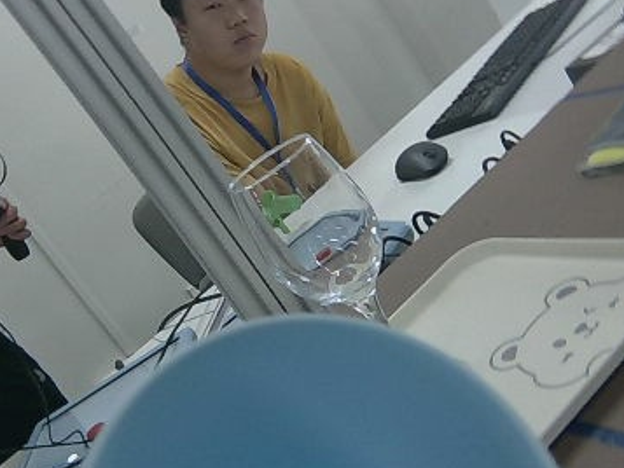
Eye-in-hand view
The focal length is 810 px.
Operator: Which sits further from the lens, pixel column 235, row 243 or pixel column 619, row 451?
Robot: pixel column 235, row 243
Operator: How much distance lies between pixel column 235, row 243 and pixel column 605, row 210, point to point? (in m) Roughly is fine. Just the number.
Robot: 0.29
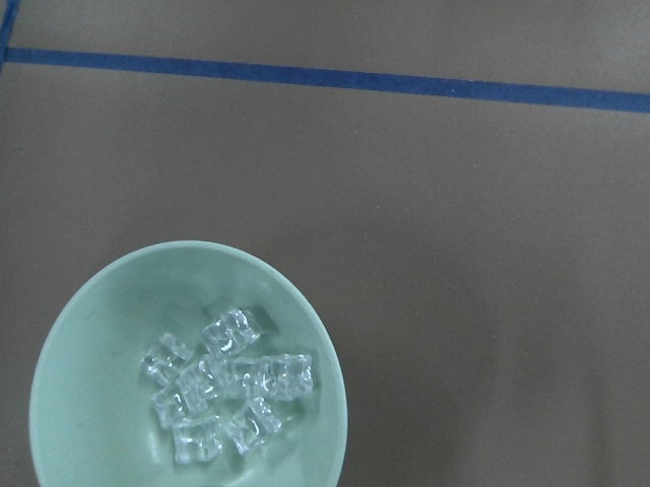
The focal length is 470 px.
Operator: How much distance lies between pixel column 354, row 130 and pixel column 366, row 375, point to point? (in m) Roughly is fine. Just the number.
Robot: 0.13
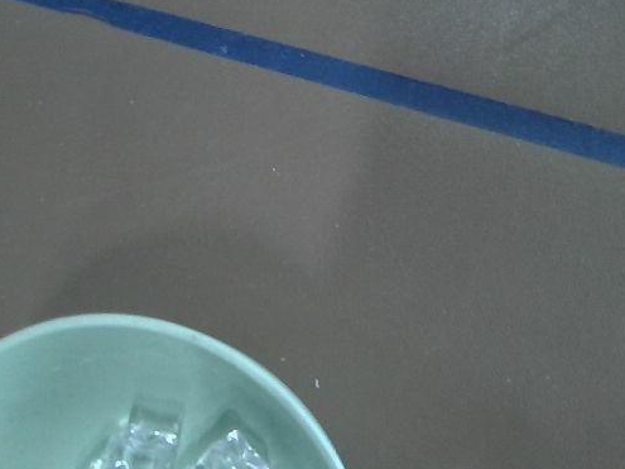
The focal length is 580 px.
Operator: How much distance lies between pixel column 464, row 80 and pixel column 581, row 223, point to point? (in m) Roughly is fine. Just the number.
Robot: 0.06
